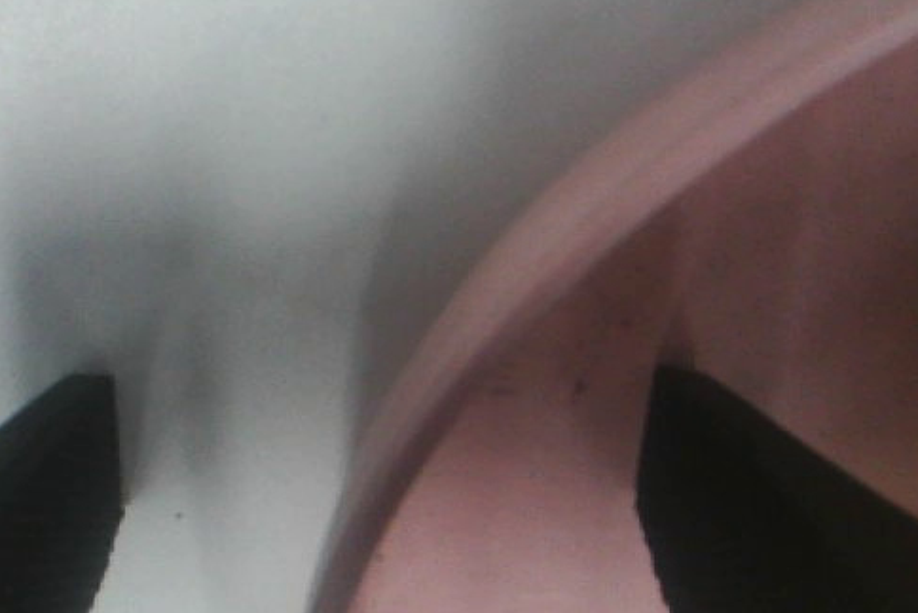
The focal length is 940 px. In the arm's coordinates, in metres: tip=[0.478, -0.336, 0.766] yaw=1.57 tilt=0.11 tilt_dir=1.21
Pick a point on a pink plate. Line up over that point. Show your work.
Pink plate: pixel (530, 270)
Spot straight below the gripper: (378, 434)
Error right in the image ≈ 0.018 m
Error up in the image ≈ 0.022 m
Image right, in the arm's axes = (cos(yaw), sin(yaw)) = (cos(1.57), sin(1.57)) = (0.001, 1.000)
Image up, in the arm's axes = (-sin(yaw), cos(yaw)) = (-1.000, 0.001)
Move = error right · image right + error up · image up = 0.018 · (0.001, 1.000) + 0.022 · (-1.000, 0.001) = (-0.022, 0.018) m
New position = tip + move = (0.478, -0.336) + (-0.022, 0.018) = (0.456, -0.318) m
Length of the move = √((-0.022)² + 0.018²) = 0.028 m
Lined up before moving (within 0.02 m)? 0.028 ≥ 0.02, so no
